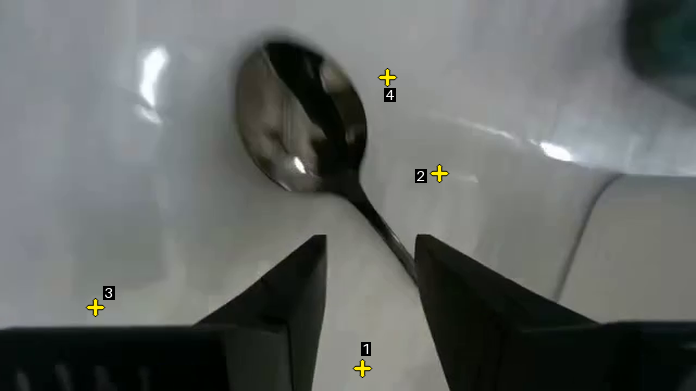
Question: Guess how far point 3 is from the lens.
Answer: 11.3 centimetres

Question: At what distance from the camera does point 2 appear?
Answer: 14.5 centimetres

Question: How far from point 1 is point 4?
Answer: 11.8 centimetres

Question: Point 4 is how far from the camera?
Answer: 13.1 centimetres

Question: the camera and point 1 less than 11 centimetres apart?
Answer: no

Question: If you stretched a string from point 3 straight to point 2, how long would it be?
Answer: 13.1 centimetres

